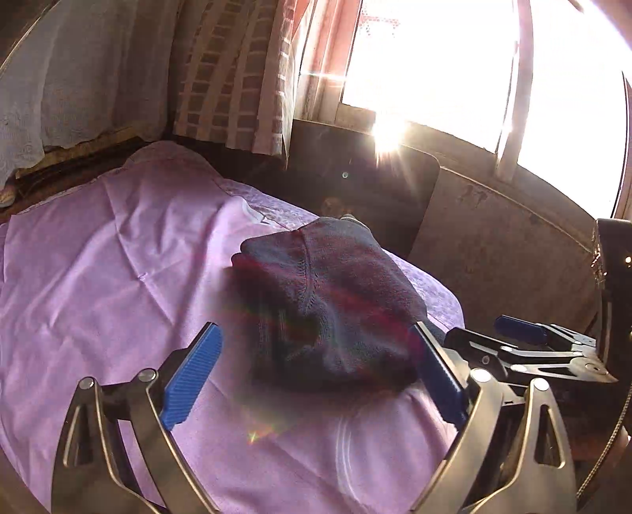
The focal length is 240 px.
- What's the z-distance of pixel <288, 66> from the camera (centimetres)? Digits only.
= 35.8
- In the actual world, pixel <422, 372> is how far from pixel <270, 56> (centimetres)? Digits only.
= 50.6
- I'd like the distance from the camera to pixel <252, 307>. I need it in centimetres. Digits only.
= 23.6
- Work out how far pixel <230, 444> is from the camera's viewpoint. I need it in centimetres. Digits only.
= 12.4
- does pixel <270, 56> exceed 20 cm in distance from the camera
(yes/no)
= yes
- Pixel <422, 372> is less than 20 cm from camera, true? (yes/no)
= yes
